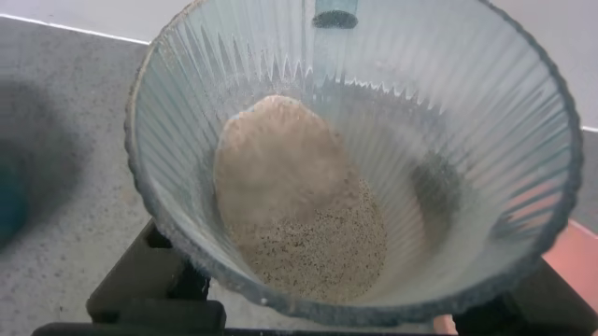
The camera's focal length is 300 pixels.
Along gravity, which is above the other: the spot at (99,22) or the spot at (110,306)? The spot at (110,306).
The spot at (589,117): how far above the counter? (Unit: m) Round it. Approx. 0.02 meters.
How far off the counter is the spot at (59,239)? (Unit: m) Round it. Approx. 0.00 meters.
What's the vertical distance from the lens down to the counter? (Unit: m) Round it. Approx. 0.28 meters.
